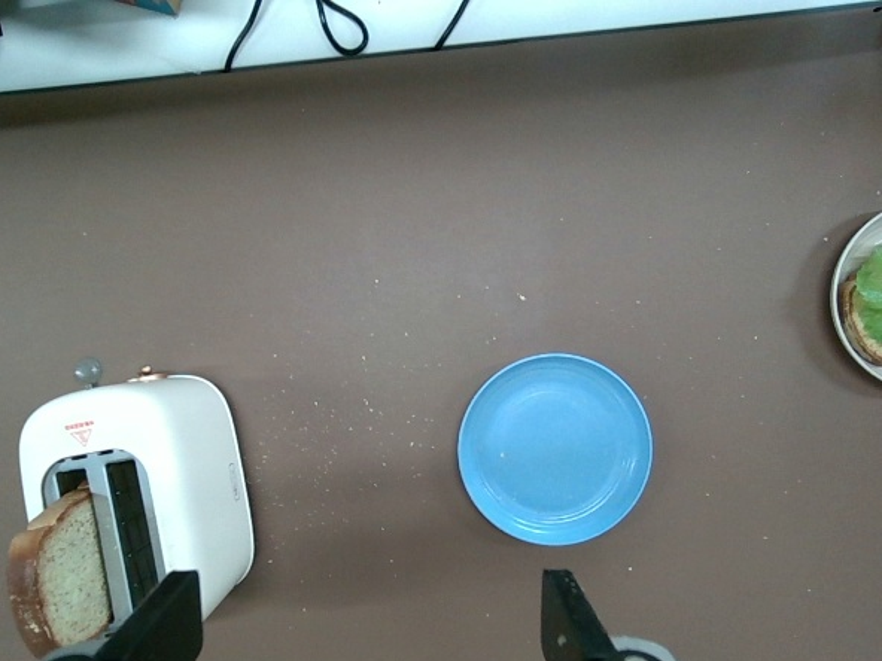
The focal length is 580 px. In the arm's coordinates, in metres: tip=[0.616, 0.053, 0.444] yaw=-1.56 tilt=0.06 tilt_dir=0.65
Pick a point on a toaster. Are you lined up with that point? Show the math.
Toaster: at (152, 445)
Where the gripper would land: (416, 405)
Error right in the picture ≈ -0.207 m
Error up in the picture ≈ -0.011 m
Picture right, in the arm's axes = (cos(yaw), sin(yaw)) = (cos(-1.56), sin(-1.56)) = (0.011, -1.000)
Picture up, in the arm's axes = (-sin(yaw), cos(yaw)) = (1.000, 0.011)
Move = error right × picture right + error up × picture up = -0.207 × (0.011, -1.000) + (-0.011) × (1.000, 0.011) = (-0.013, 0.207) m
New position = tip + move = (0.616, 0.053) + (-0.013, 0.207) = (0.603, 0.260) m
Distance to move = √((-0.013)² + 0.207²) = 0.207 m
Lined up (within 0.02 m)? 0.207 ≥ 0.02, so no
